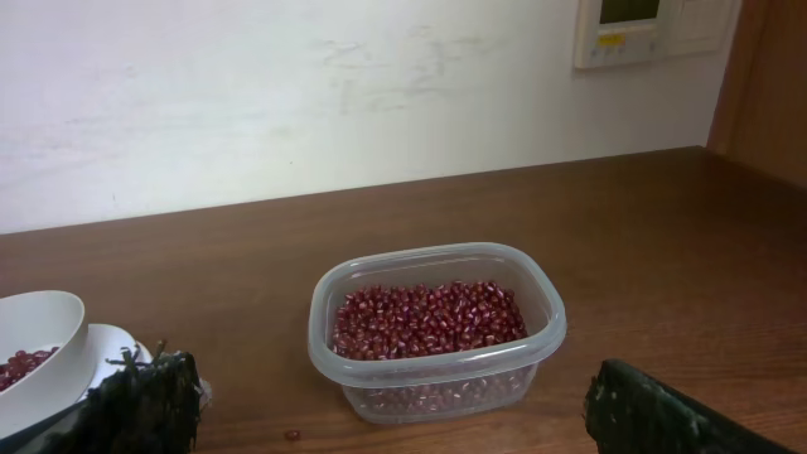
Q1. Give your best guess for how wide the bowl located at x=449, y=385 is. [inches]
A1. 6.0

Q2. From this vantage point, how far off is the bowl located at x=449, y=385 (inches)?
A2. 9.7

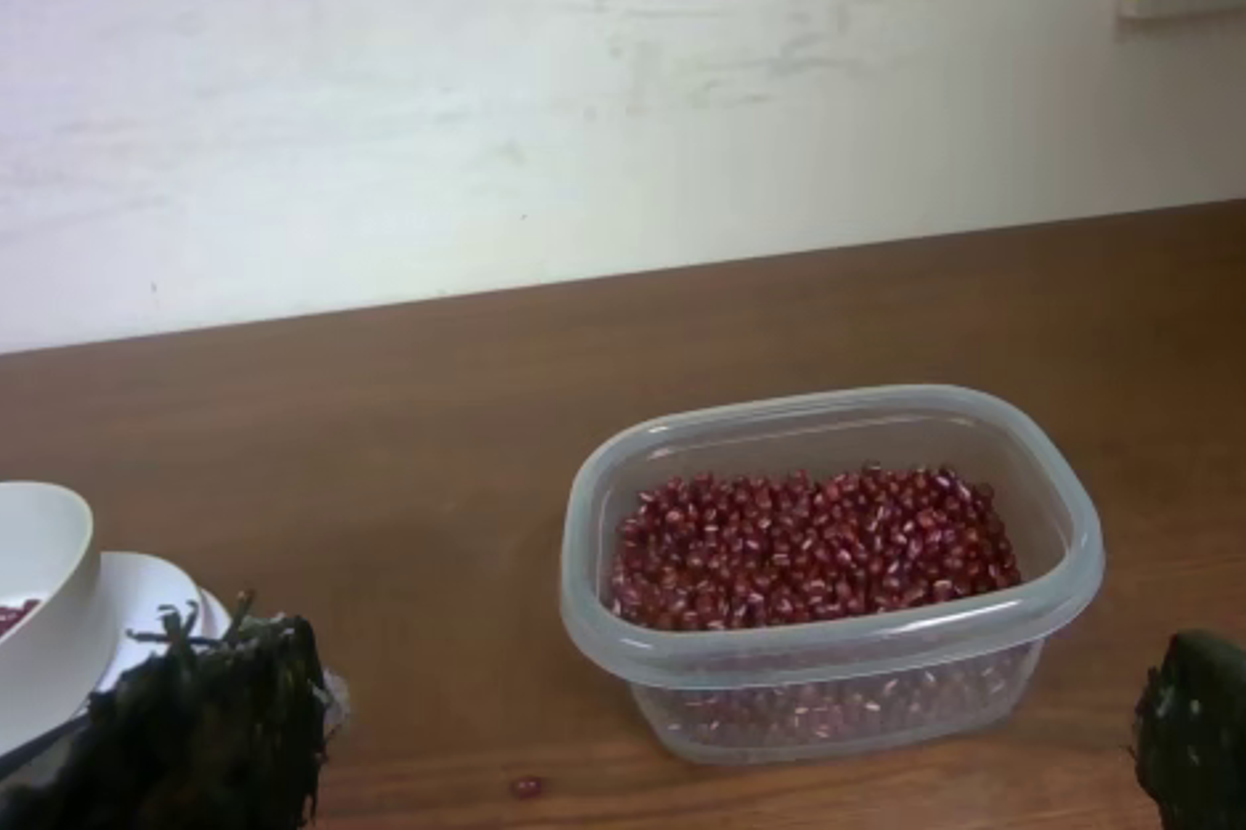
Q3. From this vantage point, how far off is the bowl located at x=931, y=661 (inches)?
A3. 8.9

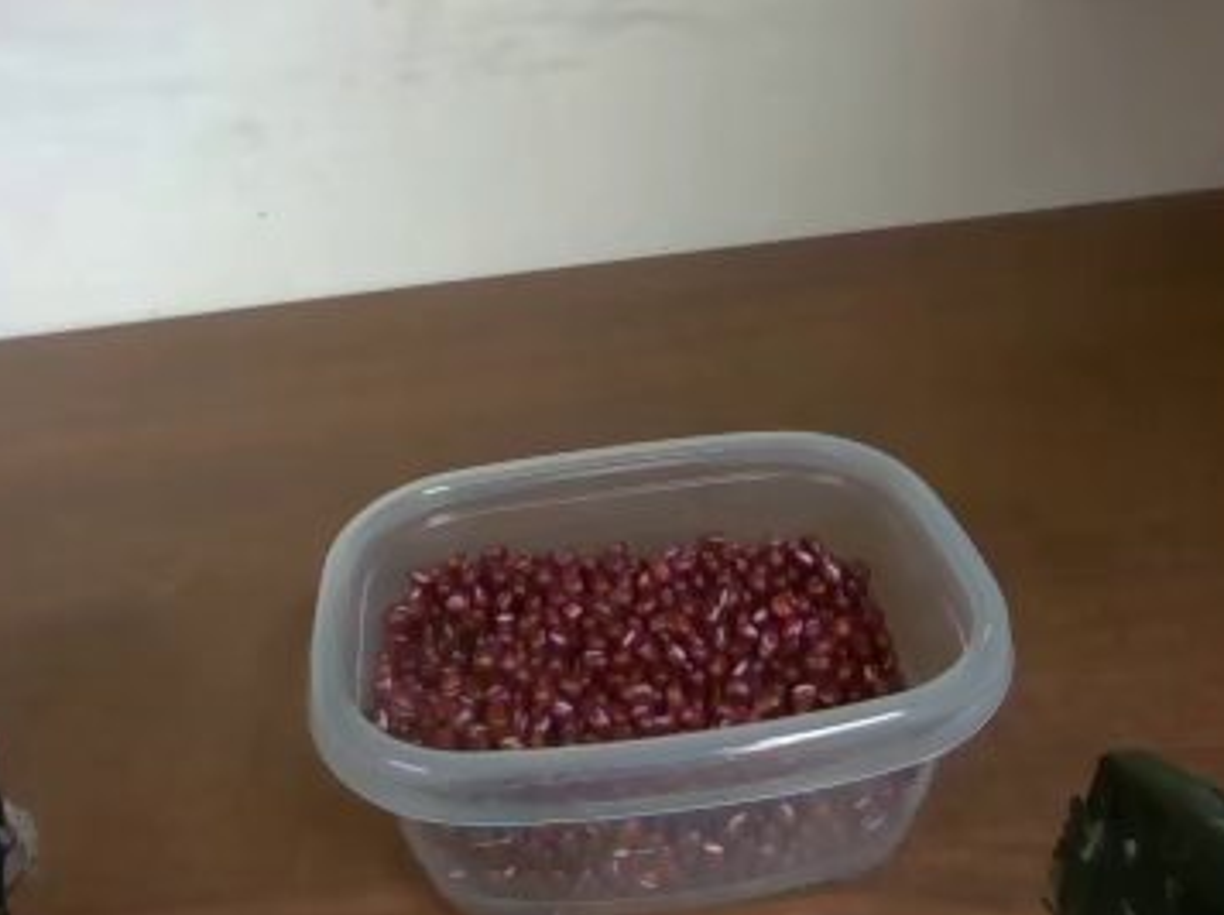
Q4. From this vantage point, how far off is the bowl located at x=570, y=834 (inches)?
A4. 9.5

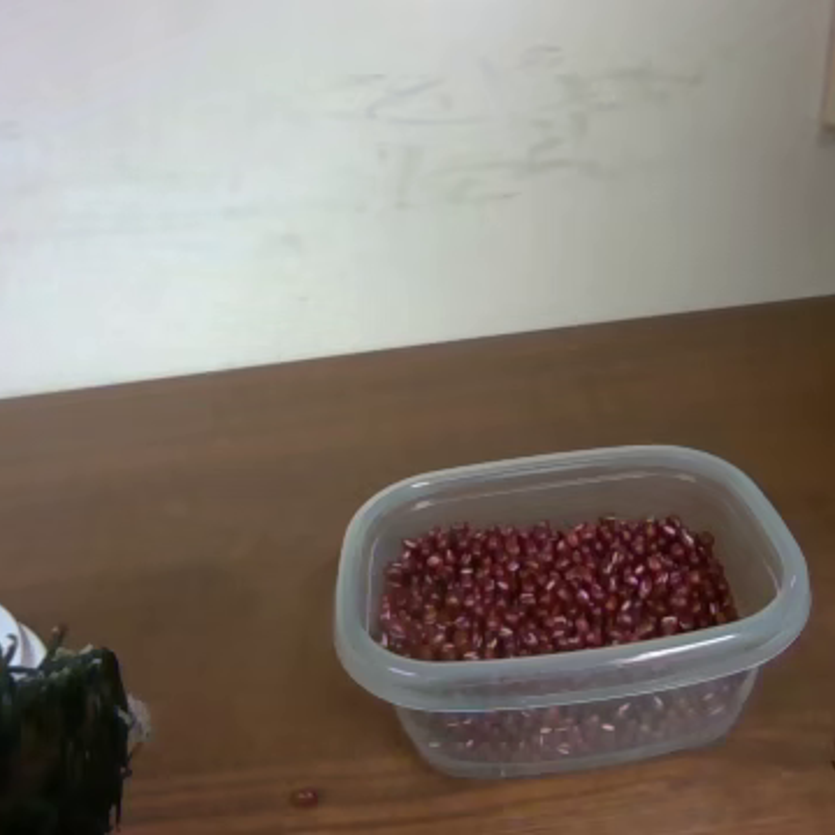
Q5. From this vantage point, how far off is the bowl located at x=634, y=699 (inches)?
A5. 9.6

